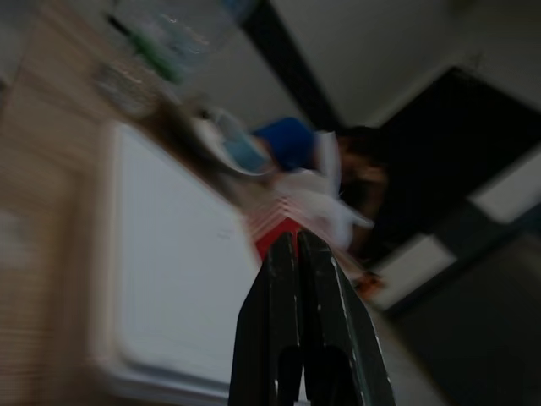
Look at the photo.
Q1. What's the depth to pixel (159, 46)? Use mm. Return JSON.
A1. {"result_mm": 391}

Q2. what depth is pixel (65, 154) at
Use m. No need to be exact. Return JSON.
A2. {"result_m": 0.27}

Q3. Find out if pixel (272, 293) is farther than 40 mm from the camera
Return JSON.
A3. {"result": true}

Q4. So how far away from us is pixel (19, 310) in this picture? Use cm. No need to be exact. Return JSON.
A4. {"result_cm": 15}

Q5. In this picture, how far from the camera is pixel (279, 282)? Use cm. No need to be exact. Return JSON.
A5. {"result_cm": 8}

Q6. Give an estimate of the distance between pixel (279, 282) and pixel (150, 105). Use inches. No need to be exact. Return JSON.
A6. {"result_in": 17}

